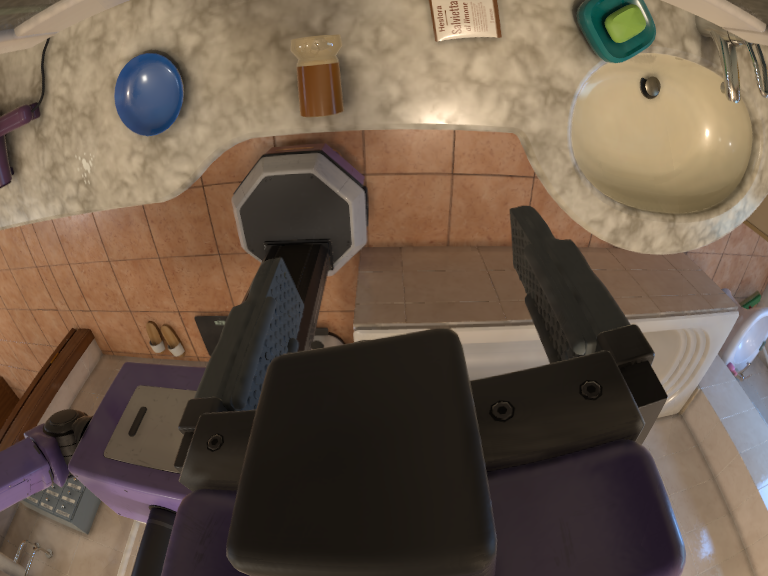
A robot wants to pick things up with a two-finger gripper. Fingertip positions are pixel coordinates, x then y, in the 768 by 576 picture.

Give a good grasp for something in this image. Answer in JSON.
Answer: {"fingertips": [[292, 79], [348, 73]]}

